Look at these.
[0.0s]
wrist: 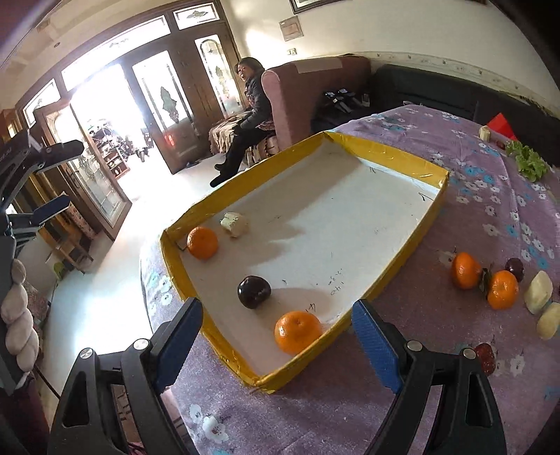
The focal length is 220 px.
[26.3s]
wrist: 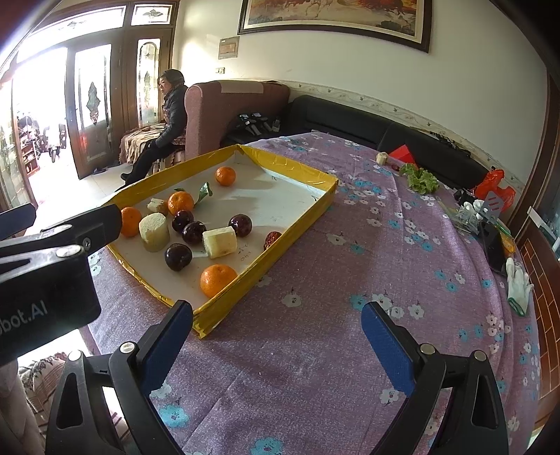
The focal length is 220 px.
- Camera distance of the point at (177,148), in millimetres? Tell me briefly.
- 1439 mm.
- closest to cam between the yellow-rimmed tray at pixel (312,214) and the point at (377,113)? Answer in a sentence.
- The yellow-rimmed tray at pixel (312,214) is the nearer one.
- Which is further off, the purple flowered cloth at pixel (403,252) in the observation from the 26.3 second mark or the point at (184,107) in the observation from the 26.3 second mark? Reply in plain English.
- The point at (184,107) in the observation from the 26.3 second mark, by depth.
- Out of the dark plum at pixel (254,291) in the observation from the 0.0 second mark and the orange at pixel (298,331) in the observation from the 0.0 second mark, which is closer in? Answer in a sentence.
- The closer one is the orange.
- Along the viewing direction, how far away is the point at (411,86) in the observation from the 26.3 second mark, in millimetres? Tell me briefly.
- 1087 mm.
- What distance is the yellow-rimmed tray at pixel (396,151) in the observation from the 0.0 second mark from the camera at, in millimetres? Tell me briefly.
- 250 mm.
